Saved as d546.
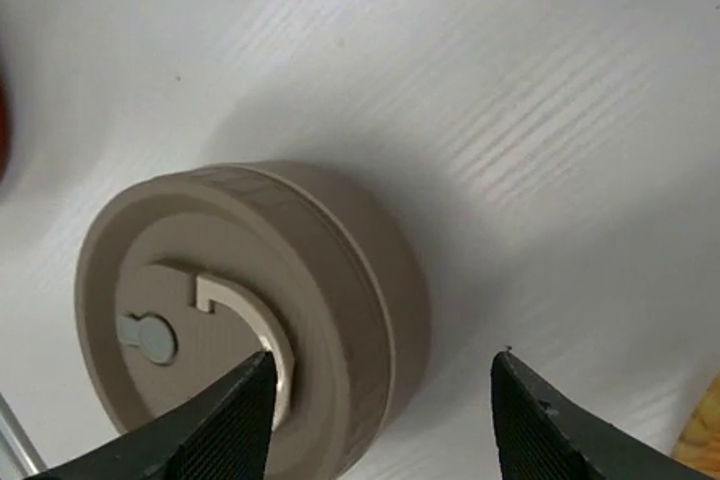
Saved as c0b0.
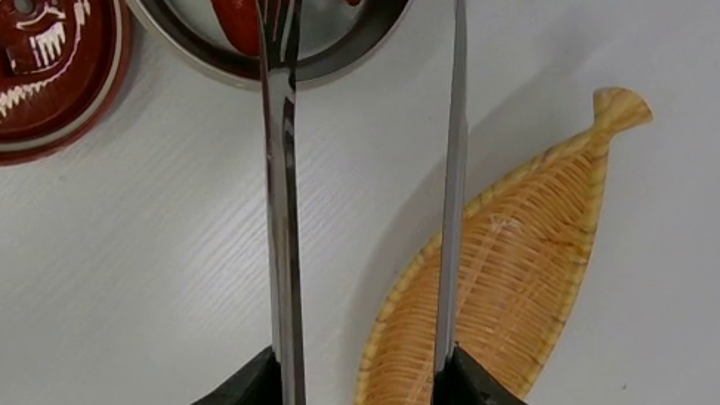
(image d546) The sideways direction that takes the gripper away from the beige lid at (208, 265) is right.
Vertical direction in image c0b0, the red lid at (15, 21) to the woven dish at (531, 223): down.
